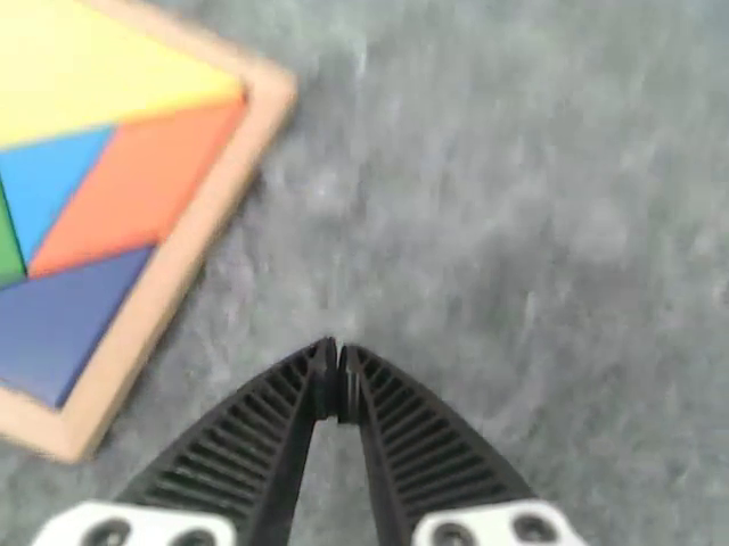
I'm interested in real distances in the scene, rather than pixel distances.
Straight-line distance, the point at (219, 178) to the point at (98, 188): 3 cm.
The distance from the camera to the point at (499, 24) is 17 cm.
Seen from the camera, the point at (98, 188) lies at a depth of 14 cm.
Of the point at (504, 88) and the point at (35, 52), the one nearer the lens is the point at (35, 52).
